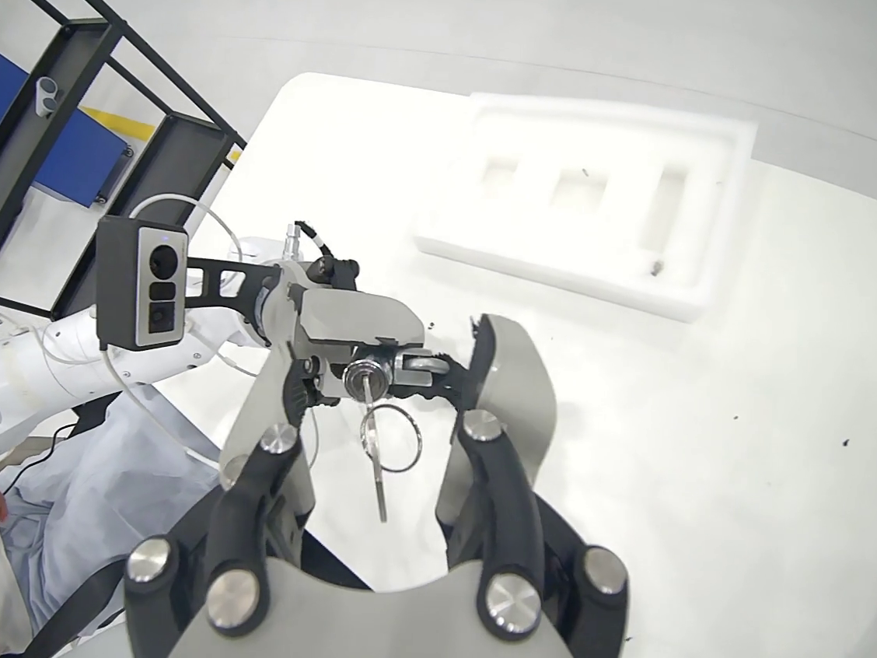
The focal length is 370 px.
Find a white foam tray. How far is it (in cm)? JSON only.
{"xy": [607, 201], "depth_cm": 37.7}
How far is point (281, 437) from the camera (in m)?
0.087
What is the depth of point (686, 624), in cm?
29.8
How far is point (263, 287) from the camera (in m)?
0.277
